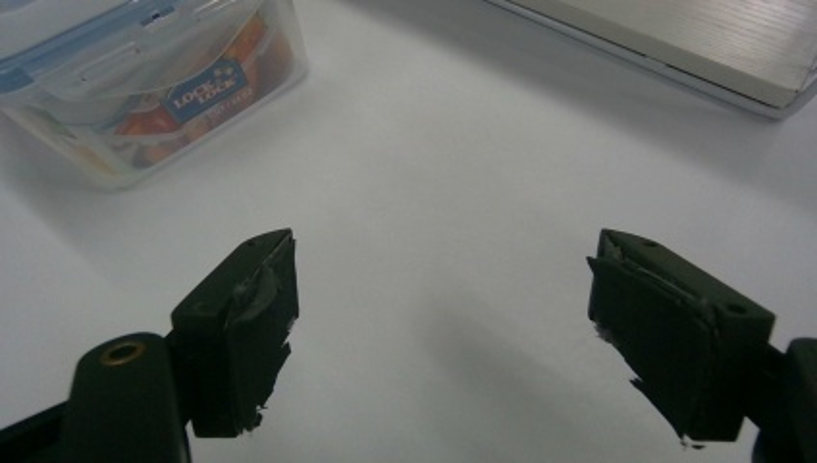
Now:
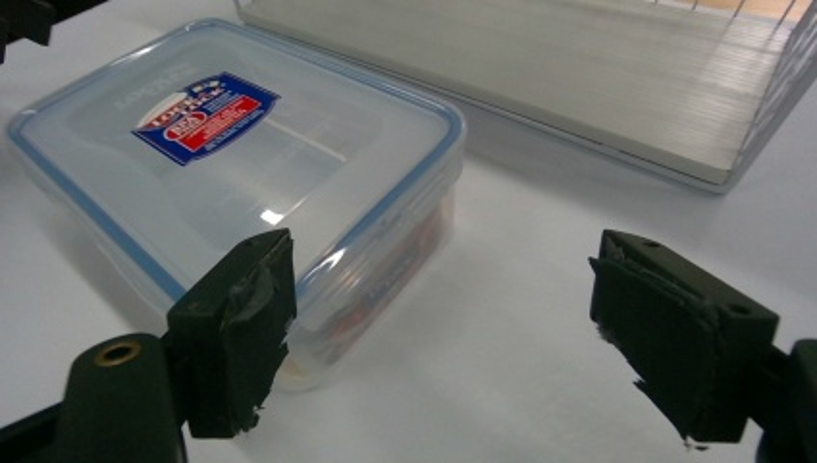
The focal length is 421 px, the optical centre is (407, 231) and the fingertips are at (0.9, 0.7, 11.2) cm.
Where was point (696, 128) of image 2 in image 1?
[760, 39]
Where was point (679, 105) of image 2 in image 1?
[740, 10]
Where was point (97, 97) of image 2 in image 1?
out of view
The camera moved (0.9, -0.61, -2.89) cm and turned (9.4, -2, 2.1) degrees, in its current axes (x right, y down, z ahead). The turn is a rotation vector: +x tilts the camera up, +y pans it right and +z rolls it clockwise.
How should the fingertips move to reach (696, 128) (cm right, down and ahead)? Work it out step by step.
In image 1: (760, 39)
Lens distortion: small
Corrected for the turn = (760, 39) rotated by (-9.4, 2, -2.1) degrees = (757, 101)
Parallax in x = 757 - 696 = 61 px
Pixels from centre = 757 - 407 = 350 px
Depth = (focal length * move right - pixels from centre * move ahead) / parallax = (421 * 0.9 - 350 * (-2.89)) / 61 = (378.9 - (-1011.5)) / 61 = 1390.4 / 61 = 22.8 cm
Right of the camera ~ 15.8 cm
Down from the camera ~ -5.6 cm
Offset = (right, down, depth) - fingertips = (15.8, -5.6, 22.8) - (0.9, 0.7, 11.2) = (14.9, -6.3, 11.6) cm
Between the fingers? no
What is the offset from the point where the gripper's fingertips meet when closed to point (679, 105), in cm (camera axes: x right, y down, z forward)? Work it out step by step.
In image 1: (740, 10)
Lens distortion: small
Corrected for the turn = (740, 10) rotated by (-9.4, 2, -2.1) degrees = (733, 76)
Parallax in x = 733 - 679 = 54 px
Pixels from centre = 733 - 407 = 326 px
Depth = (focal length * move right - pixels from centre * move ahead) / parallax = (421 * 0.9 - 326 * (-2.89)) / 54 = (378.9 - (-942.14)) / 54 = 1321.04 / 54 = 24.5 cm
Right of the camera ~ 16.0 cm
Down from the camera ~ -7.4 cm
Offset = (right, down, depth) - fingertips = (16.0, -7.4, 24.5) - (0.9, 0.7, 11.2) = (15.1, -8.1, 13.3) cm
Between the fingers? no
